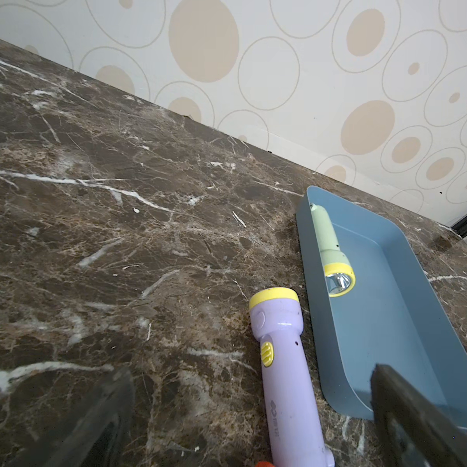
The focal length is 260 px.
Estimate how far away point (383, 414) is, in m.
0.087
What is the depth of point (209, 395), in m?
0.192
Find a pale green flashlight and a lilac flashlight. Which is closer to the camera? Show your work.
Pale green flashlight: at (338, 271), depth ≈ 28.2 cm
Lilac flashlight: at (297, 441), depth ≈ 16.9 cm
Compare the depths: 16.9 < 28.2
Closer: lilac flashlight
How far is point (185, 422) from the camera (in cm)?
17.6
